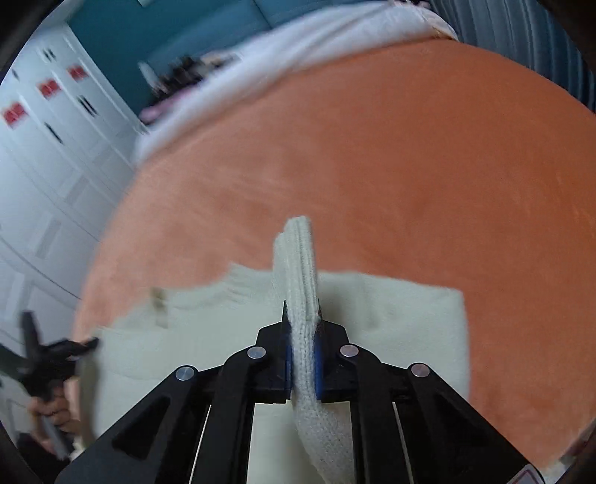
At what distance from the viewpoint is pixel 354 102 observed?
38.2 centimetres

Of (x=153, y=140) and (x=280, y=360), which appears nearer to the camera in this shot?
(x=280, y=360)

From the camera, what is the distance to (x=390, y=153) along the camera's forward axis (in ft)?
0.85

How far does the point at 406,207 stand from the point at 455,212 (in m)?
0.05

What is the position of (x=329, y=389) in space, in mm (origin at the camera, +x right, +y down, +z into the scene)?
(10, 47, 68)

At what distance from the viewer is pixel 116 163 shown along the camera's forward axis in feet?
4.14

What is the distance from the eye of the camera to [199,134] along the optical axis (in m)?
0.70

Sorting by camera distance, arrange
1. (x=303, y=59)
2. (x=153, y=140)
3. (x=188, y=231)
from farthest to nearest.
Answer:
(x=153, y=140) > (x=303, y=59) > (x=188, y=231)

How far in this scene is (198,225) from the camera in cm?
33.9

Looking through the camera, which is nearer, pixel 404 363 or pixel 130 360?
pixel 404 363

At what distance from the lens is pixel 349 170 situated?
0.27m

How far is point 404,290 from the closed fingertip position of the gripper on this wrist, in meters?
0.09

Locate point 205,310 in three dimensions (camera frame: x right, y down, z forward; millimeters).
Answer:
(-98, 62, 222)

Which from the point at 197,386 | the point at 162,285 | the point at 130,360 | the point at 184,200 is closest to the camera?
the point at 197,386

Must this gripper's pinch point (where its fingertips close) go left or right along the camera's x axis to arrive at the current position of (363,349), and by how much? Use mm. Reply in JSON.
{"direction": "right", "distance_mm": 23}

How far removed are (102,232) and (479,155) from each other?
173.2cm

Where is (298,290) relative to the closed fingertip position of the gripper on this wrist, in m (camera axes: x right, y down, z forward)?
(-0.002, -0.016, -0.010)

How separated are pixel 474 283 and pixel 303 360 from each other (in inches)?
5.75

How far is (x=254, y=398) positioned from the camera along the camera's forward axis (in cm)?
6.8

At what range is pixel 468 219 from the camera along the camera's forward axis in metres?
0.17

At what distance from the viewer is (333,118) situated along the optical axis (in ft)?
1.20

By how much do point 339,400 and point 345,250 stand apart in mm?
153

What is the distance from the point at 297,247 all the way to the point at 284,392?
87mm

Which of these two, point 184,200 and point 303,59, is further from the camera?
point 303,59

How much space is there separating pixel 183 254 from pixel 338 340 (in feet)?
0.96

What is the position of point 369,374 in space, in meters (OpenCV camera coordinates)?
(0.023, 0.041, 0.067)

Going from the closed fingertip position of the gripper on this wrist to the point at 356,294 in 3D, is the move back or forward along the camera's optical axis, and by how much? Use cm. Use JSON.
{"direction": "forward", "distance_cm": 4.2}
